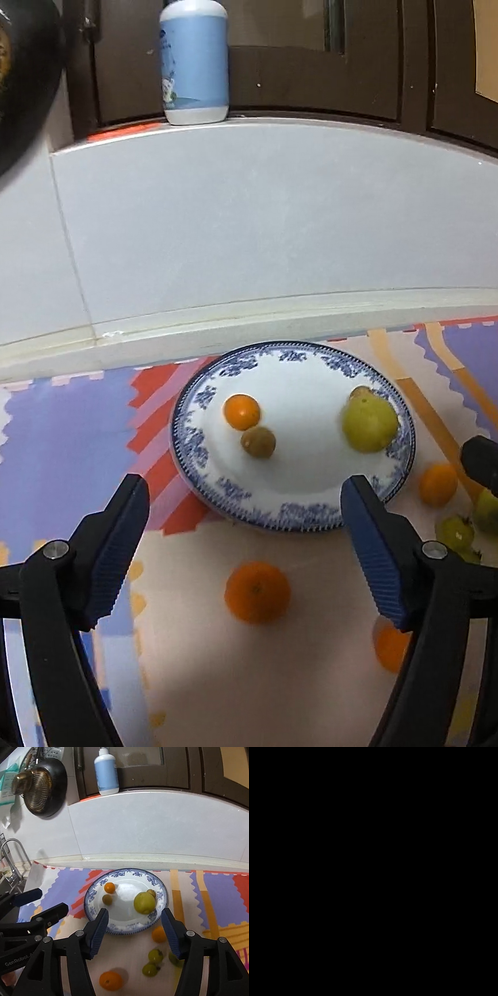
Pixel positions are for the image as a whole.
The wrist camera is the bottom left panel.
I'm curious how wide the yellow-green pear near (144, 902) is. In meters, please. Digits only. -> 0.048
In the actual world, the yellow-green pear near (144, 902) is how far from the blue-and-white plate near (93, 896) (meters)? Digits only. -> 0.150
Which of the yellow-green pear near (144, 902) and the blue-and-white plate near (93, 896) is at the greater distance from the camera? -> blue-and-white plate
Please report the distance between the lens and the brown kiwi near (107, 899). In meters, please. Digits only. -> 0.285
